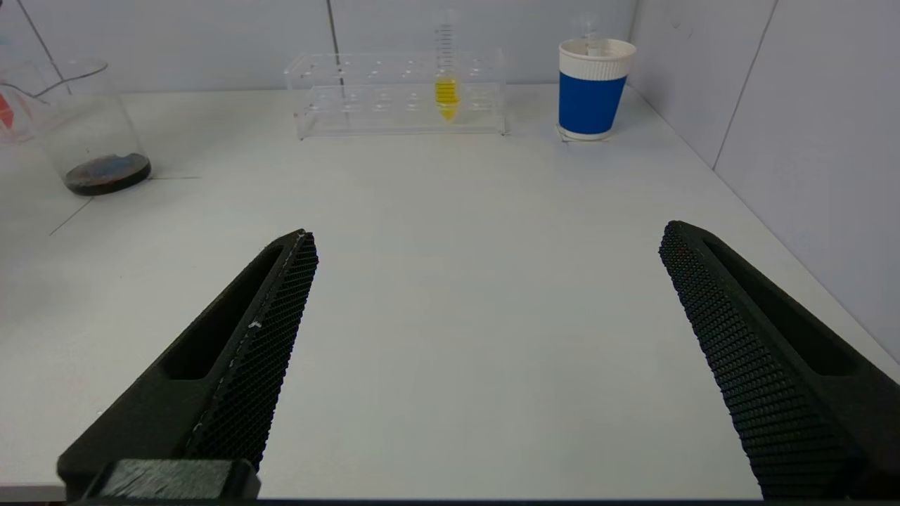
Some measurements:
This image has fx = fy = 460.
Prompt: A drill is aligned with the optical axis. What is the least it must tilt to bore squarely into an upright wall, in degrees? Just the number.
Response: 38

